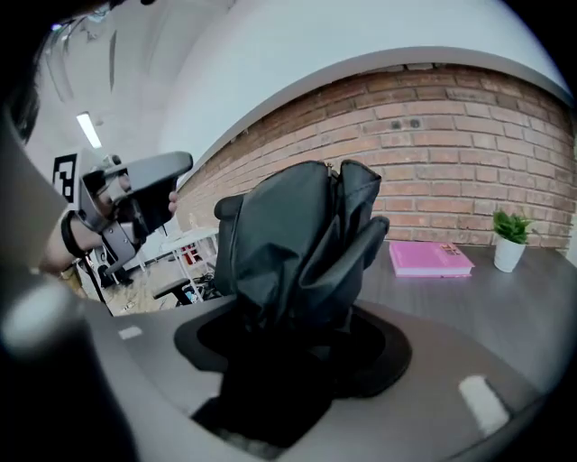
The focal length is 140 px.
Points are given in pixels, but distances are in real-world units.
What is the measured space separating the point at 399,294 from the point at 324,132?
0.632 m

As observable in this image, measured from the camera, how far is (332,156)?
52.2 cm

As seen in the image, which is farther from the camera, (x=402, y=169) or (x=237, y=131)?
(x=237, y=131)

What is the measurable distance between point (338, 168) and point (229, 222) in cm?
75.4

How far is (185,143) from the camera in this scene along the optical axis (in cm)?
106.7

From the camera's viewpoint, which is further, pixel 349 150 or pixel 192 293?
pixel 192 293

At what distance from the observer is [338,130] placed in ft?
1.527

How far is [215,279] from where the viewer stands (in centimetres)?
83.5

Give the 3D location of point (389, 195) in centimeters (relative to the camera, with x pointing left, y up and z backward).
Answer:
(-37.1, 13.3, -44.3)

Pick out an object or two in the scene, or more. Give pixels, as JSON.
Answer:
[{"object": "umbrella", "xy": [297, 238]}]

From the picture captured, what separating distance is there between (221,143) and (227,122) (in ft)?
0.774

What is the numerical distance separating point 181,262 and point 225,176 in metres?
0.840

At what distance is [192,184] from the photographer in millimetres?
1619

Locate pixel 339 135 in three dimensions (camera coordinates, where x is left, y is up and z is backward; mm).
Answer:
(-197, 385, -473)

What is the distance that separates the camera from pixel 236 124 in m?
0.614

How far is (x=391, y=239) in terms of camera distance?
484mm

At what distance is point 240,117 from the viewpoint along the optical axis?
561 millimetres
